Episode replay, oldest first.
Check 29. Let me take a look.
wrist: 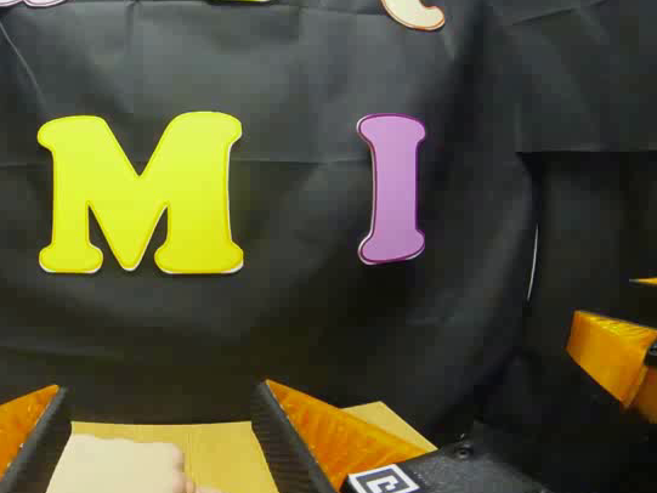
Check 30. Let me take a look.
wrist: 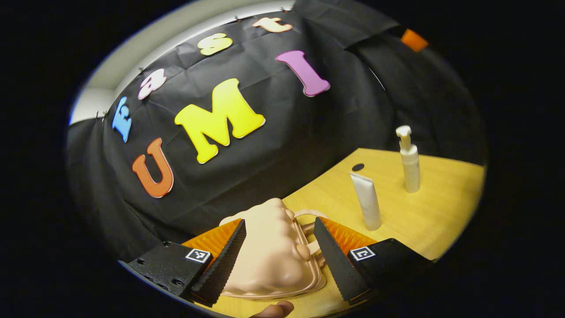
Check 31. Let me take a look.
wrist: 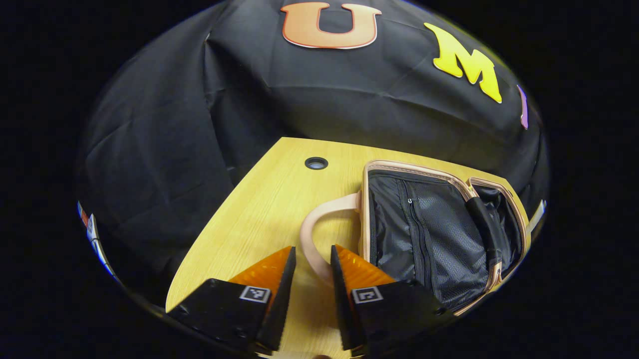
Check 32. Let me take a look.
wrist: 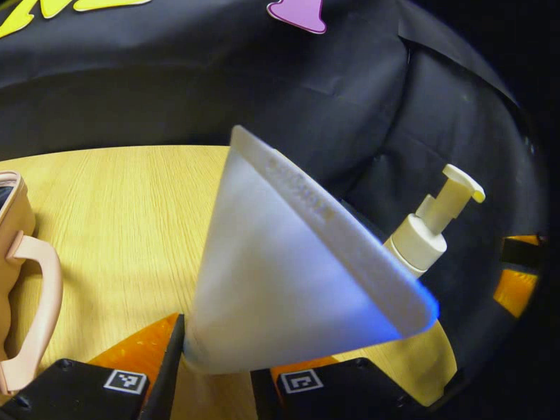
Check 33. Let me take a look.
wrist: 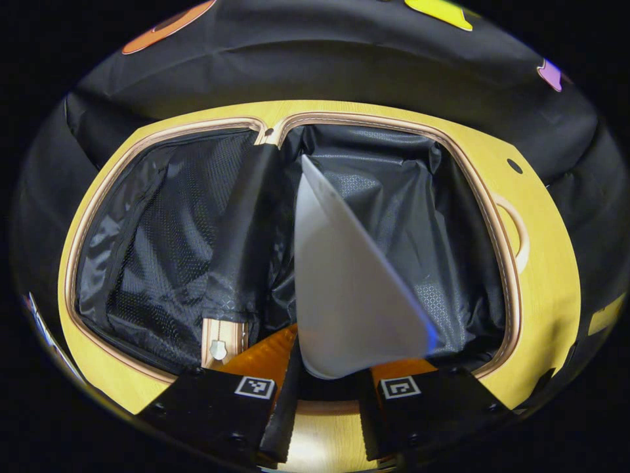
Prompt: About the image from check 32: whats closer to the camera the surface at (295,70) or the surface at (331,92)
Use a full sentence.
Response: Of the surface at (295,70) and the surface at (331,92), nearest the camera position is the surface at (295,70).

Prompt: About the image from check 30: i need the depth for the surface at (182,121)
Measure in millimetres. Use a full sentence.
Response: The surface at (182,121) lies at roughly 482 mm from the camera.

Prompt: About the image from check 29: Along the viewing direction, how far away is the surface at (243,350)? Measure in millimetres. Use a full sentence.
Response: The depth of the surface at (243,350) is 617 mm.

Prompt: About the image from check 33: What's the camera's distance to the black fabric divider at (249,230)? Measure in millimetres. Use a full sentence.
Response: The black fabric divider at (249,230) is at a depth of 136 mm.

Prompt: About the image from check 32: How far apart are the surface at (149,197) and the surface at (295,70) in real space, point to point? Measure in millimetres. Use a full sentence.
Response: The actual distance between the surface at (149,197) and the surface at (295,70) is close to 398 mm.

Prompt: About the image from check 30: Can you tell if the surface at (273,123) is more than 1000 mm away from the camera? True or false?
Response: False

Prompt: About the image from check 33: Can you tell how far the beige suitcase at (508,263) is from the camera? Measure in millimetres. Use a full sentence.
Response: The beige suitcase at (508,263) lies at roughly 110 mm from the camera.

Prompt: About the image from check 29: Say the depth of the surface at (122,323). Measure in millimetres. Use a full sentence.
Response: As far as I can tell, the surface at (122,323) is 527 mm from the camera.

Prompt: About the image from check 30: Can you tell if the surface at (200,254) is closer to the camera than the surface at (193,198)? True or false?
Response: True

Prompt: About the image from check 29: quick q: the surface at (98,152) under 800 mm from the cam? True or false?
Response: True

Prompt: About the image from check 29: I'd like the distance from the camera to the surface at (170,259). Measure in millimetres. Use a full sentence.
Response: Measured from the camera, the surface at (170,259) is 552 mm away.

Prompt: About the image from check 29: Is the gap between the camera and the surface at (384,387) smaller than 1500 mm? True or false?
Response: True

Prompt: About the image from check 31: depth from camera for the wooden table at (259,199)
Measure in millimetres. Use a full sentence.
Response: From the lens, the wooden table at (259,199) is about 223 mm away.

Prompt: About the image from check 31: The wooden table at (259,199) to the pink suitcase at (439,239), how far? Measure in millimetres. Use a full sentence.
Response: The actual distance between the wooden table at (259,199) and the pink suitcase at (439,239) is close to 263 mm.

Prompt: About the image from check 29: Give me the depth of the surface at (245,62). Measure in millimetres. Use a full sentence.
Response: The distance from the camera to the surface at (245,62) is 593 mm.

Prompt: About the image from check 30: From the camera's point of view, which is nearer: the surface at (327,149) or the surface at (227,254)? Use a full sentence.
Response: Of the surface at (327,149) and the surface at (227,254), the camera is closer to the surface at (227,254).

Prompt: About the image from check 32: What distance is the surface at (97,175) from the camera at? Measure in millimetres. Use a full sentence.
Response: The camera sees the surface at (97,175) at a depth of 238 mm.

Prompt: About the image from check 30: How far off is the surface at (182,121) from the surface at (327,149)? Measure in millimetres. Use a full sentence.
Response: Measured in 3D, the distance from the surface at (327,149) to the surface at (182,121) is 650 mm.

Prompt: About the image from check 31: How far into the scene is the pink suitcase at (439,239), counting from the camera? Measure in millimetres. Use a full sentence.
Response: The camera sees the pink suitcase at (439,239) at a depth of 148 mm.

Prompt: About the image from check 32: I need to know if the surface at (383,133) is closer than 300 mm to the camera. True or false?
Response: False

